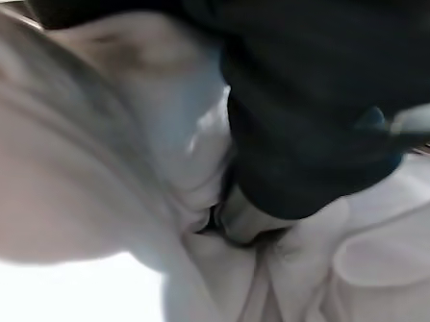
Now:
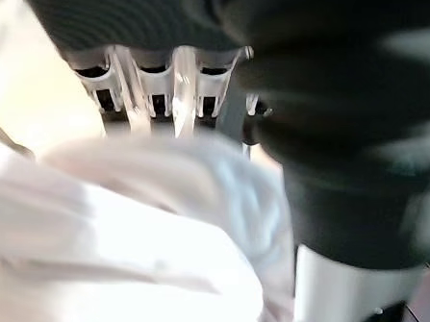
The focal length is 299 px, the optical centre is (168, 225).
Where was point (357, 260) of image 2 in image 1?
on the gripper
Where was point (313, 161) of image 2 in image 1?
on the gripper
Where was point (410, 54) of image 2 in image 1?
moved
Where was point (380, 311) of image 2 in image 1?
on the gripper
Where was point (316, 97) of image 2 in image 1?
on the gripper
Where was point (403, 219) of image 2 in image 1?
on the gripper
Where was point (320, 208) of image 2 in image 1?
on the gripper
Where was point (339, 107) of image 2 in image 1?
on the gripper
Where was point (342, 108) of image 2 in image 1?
on the gripper
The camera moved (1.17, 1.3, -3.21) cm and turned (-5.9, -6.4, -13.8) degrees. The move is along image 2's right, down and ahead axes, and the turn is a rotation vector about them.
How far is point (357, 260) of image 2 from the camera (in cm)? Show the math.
In image 1: it moves with the camera, so can't triangulate
Estimated depth ≈ 6.5 cm
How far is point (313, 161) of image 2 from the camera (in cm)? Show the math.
In image 1: it moves with the camera, so can't triangulate
Estimated depth ≈ 6.4 cm
